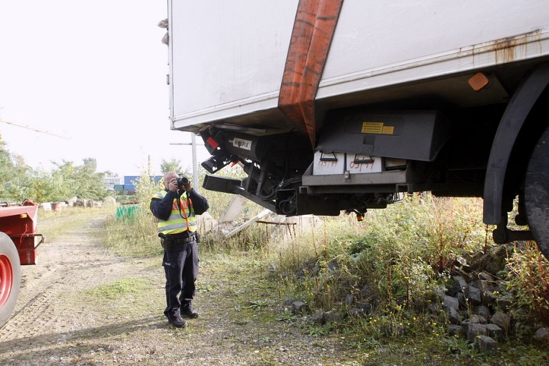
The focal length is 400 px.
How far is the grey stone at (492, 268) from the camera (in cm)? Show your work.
Opposite edges: (484, 268), (503, 268)
Actual size ≈ 20.1 cm
Size in the image = 503 − 484 = 19 px
Depth = focal length × actual size / size in the image = 400 × 20.1 / 19 = 423.2 cm
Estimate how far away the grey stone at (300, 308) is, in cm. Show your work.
Opposite edges: (291, 306), (308, 306)
Actual size ≈ 20.5 cm
Size in the image = 308 − 291 = 17 px
Depth = focal length × actual size / size in the image = 400 × 20.5 / 17 = 482.4 cm
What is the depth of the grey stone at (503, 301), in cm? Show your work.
Opposite edges: (495, 300), (512, 300)
Actual size ≈ 16.8 cm
Size in the image = 512 − 495 = 17 px
Depth = focal length × actual size / size in the image = 400 × 16.8 / 17 = 395.3 cm
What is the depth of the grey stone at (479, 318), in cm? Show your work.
Opposite edges: (469, 318), (487, 320)
Actual size ≈ 17.3 cm
Size in the image = √((487 − 469)² + (320 − 318)²) = 18 px
Depth = focal length × actual size / size in the image = 400 × 17.3 / 18 = 384.4 cm
